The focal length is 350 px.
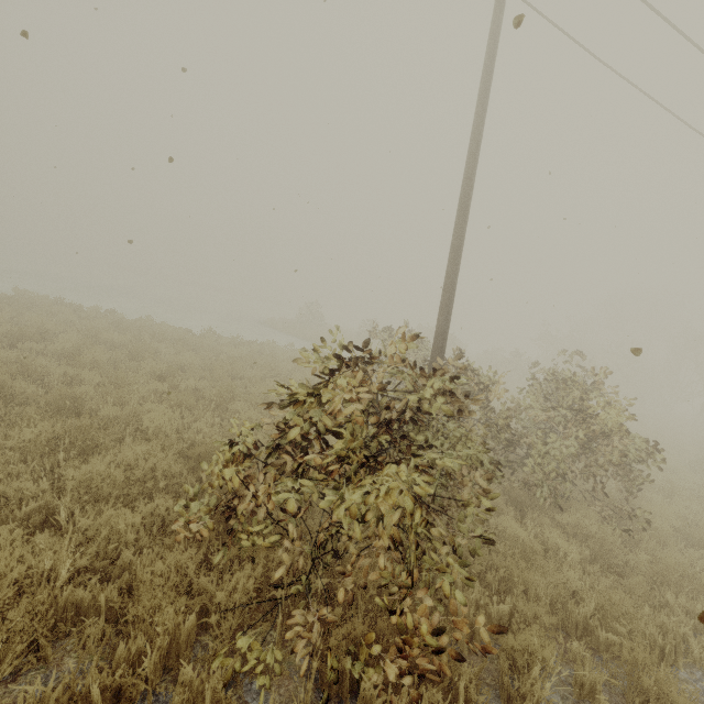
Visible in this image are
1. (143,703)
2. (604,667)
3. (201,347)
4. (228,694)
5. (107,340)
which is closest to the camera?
(143,703)

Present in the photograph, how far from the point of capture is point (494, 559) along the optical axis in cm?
455

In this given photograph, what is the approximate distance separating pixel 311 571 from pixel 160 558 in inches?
60.5

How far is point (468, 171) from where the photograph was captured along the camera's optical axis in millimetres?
7031

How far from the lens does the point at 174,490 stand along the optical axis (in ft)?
16.0

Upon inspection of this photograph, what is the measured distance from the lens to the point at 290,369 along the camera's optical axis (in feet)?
41.8

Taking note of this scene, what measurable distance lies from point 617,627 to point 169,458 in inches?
232

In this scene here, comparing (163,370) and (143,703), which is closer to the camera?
(143,703)

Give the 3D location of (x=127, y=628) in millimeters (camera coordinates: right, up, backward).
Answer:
(-1792, -2204, -2805)

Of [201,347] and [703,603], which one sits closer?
[703,603]

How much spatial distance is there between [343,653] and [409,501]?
1.53 m

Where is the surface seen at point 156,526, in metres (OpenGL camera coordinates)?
(-2.28, -2.04, -4.11)

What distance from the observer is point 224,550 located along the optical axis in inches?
138

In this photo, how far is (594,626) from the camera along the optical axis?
3955 millimetres

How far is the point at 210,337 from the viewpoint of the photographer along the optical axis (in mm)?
14141

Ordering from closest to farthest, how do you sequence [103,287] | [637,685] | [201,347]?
1. [637,685]
2. [201,347]
3. [103,287]

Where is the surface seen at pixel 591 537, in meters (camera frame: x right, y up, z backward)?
(3.97, -3.08, -5.85)

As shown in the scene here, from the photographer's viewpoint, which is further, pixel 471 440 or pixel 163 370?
pixel 163 370

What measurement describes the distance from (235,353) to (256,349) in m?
1.43

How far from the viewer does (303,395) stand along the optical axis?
3008 mm

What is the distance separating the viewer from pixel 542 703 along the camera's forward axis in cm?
287

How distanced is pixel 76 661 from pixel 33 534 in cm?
183
